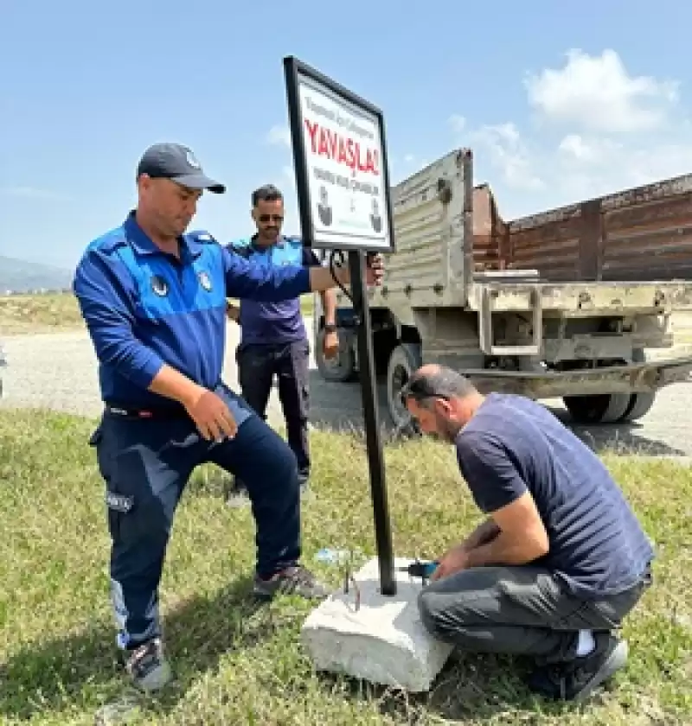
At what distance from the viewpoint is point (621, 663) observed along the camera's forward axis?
98.6 inches

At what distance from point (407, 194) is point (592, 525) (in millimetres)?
4288

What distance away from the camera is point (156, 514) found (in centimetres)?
249

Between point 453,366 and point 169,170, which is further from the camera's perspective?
point 453,366

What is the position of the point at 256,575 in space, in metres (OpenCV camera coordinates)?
(-0.36, 0.85, 3.14)

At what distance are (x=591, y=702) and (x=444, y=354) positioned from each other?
3.50 meters

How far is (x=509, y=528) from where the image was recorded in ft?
7.57

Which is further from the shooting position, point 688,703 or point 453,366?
point 453,366

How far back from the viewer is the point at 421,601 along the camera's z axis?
8.21 feet

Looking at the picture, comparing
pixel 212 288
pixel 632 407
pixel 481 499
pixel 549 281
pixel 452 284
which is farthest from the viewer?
pixel 549 281

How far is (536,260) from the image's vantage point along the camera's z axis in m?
8.83

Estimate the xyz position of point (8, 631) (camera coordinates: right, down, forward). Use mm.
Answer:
(-1308, 1040, 3027)

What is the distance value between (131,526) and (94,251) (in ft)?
2.88

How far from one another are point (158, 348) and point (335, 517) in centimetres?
190

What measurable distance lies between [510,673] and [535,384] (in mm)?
2976

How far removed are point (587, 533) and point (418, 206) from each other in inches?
157

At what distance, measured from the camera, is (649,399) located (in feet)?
21.5

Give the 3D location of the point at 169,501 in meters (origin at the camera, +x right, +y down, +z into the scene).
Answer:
(-0.57, 0.45, 2.54)

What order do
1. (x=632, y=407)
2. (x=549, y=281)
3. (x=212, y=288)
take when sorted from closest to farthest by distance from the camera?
(x=212, y=288) < (x=632, y=407) < (x=549, y=281)

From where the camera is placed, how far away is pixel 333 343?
4551 mm

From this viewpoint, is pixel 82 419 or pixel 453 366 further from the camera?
pixel 82 419

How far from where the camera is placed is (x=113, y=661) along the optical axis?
2.75 metres

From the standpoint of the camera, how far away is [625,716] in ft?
7.72
